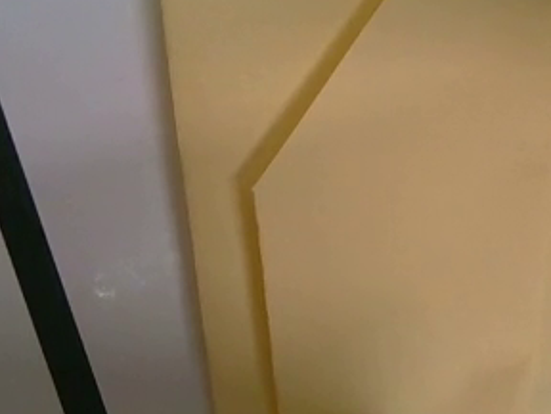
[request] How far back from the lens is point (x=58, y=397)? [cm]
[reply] roughly 8.3 cm
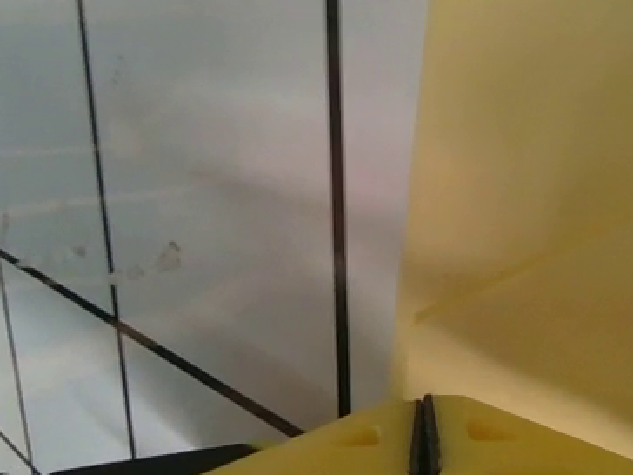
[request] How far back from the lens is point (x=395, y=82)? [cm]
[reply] roughly 11.3 cm
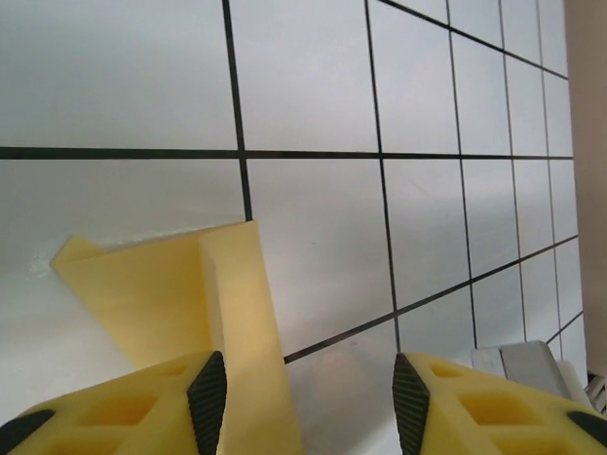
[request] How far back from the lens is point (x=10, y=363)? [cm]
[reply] roughly 12.0 cm
